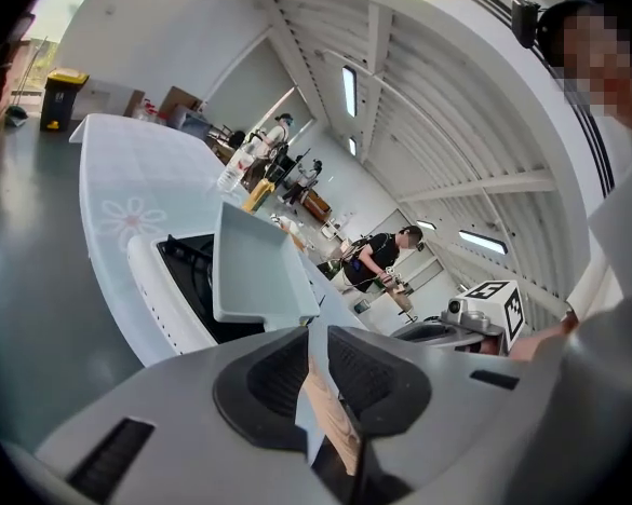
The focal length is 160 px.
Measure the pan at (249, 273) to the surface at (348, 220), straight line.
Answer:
4.91 m
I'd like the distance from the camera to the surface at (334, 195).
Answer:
4.77 m
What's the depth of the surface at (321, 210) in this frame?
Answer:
4.95 m
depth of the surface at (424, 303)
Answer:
4.79 m
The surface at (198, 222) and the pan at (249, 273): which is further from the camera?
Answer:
the surface at (198, 222)
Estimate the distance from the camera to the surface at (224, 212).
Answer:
0.25 m
